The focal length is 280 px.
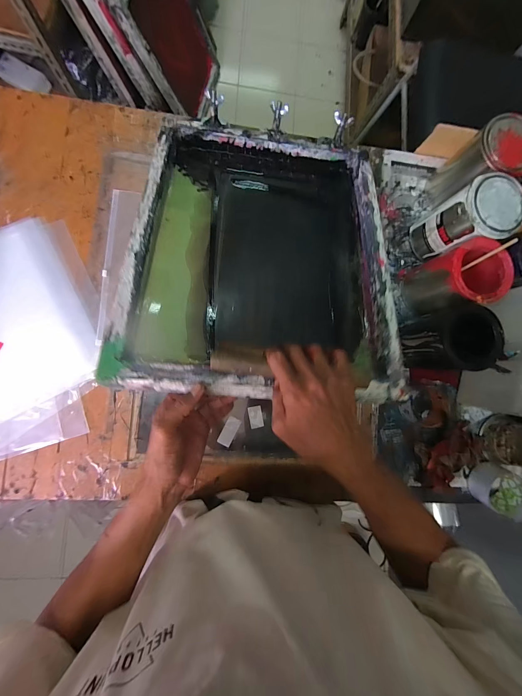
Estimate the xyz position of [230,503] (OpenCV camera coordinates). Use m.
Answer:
(-0.043, 0.220, 0.390)

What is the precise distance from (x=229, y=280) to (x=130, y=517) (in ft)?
1.115

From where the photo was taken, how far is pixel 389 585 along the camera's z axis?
0.812 ft

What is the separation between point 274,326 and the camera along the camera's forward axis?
433 millimetres

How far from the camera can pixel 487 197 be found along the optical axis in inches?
17.88

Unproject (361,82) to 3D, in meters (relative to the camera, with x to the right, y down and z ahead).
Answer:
(0.423, -1.111, 1.159)

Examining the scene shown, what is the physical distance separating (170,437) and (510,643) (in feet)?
1.111

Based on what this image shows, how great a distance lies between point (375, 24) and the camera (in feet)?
3.661

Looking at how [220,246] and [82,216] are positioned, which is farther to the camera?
[82,216]

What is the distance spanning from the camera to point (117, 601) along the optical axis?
0.966 feet

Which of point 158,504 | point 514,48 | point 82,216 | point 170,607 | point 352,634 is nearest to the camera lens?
point 352,634

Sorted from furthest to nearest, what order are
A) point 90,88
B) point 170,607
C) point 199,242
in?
point 90,88, point 199,242, point 170,607

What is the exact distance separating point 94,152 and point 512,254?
777 mm

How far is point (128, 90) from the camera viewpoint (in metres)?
1.168

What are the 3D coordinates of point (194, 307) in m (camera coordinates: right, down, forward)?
(-0.100, -0.061, 0.415)

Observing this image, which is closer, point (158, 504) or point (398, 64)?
point (158, 504)

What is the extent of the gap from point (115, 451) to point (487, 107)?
1.179 metres

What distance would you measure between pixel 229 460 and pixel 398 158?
71.7 cm

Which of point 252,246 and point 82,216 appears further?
point 82,216

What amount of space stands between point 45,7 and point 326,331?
1.338 metres

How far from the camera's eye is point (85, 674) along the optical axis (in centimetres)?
21.9

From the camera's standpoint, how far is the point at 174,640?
8.16 inches

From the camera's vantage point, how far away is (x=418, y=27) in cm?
83.3
